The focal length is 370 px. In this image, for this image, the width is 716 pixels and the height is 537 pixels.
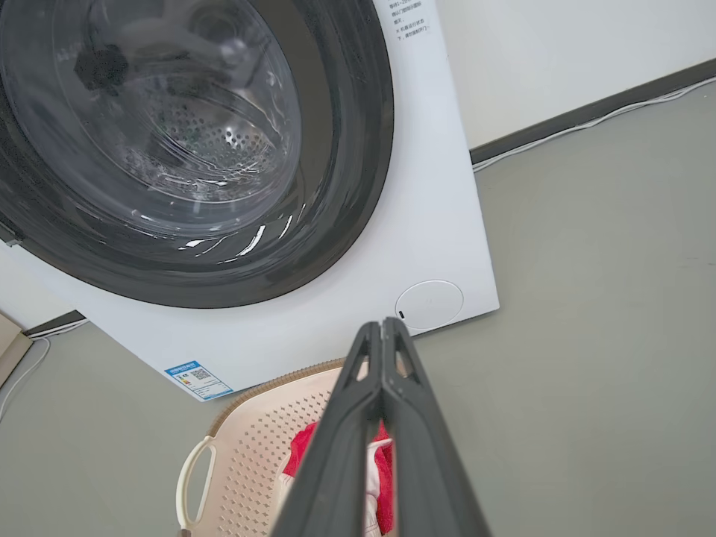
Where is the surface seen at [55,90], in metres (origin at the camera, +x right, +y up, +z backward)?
(-0.332, 0.195, -0.434)

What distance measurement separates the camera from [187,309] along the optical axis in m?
0.582

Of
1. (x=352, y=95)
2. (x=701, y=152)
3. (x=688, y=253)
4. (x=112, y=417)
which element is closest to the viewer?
(x=352, y=95)

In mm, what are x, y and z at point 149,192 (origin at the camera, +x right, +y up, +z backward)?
(-271, 98, -510)

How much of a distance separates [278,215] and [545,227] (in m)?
0.510

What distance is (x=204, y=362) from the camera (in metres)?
0.658

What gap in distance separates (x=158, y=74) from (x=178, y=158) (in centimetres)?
9.3

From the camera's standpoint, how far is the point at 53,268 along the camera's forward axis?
0.536 m

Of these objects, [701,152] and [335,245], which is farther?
[701,152]

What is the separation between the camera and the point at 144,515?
62.3 centimetres

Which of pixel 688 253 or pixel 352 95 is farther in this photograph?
pixel 688 253

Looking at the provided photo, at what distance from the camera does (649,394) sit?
41.2cm

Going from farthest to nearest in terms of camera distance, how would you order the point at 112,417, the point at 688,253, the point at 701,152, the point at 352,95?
the point at 112,417 > the point at 701,152 > the point at 688,253 > the point at 352,95

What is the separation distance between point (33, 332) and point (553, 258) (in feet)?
5.452

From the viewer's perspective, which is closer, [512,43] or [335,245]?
[335,245]

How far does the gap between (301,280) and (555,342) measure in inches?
14.72

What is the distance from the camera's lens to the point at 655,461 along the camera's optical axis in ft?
1.184

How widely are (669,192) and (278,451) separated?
0.796 meters

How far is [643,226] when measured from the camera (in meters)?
0.600

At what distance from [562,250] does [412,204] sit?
33.2 cm

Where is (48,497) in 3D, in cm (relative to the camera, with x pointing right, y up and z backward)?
(-65.8, -48.4, -76.6)

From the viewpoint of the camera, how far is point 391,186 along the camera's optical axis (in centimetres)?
47.1

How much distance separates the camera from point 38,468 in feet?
2.812
